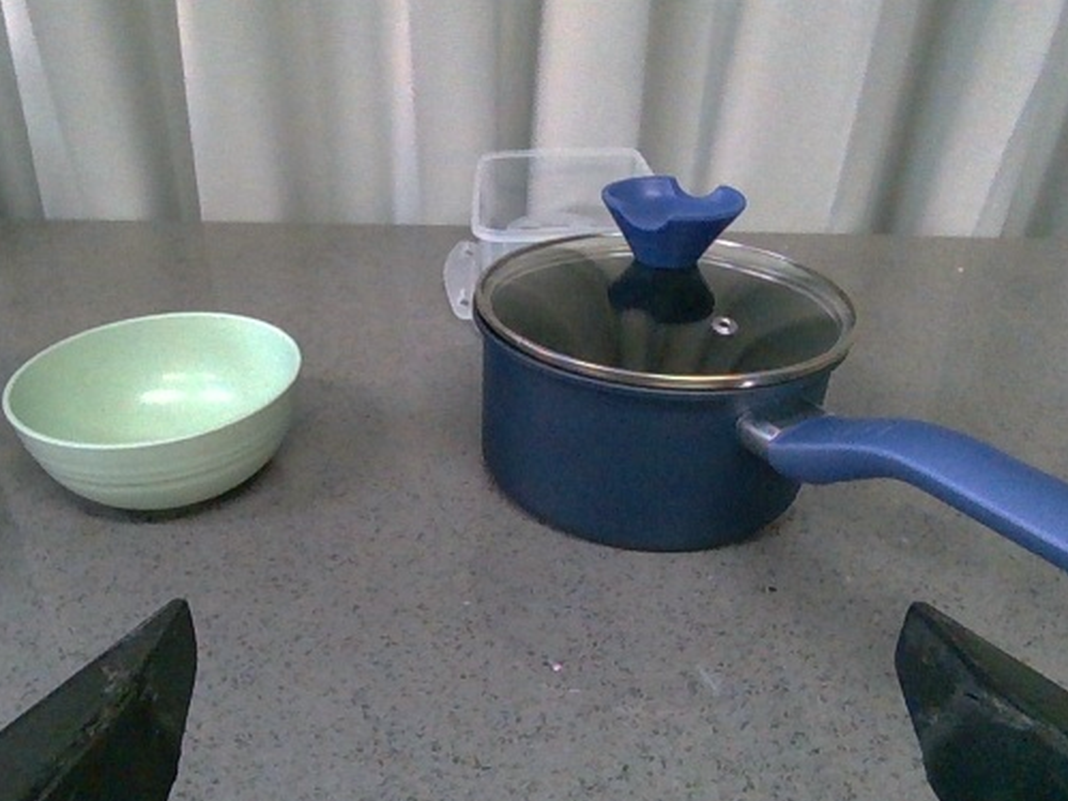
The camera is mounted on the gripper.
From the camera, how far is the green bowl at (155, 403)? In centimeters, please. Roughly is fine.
around 45 cm
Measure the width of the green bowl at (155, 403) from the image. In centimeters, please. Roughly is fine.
around 12 cm
